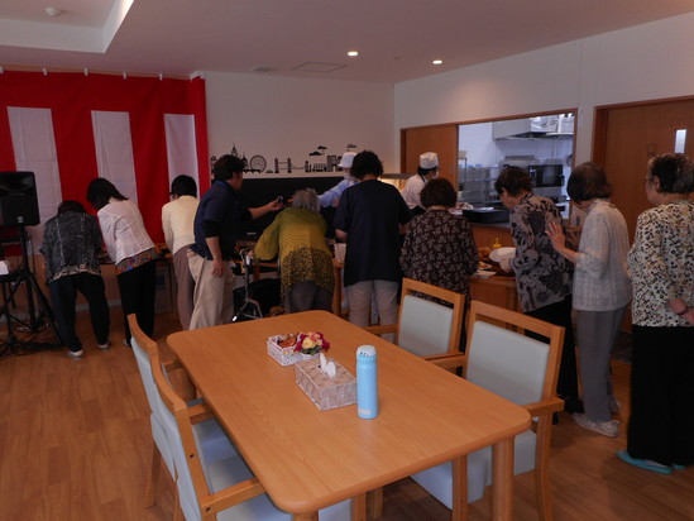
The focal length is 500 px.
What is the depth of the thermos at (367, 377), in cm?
161.5
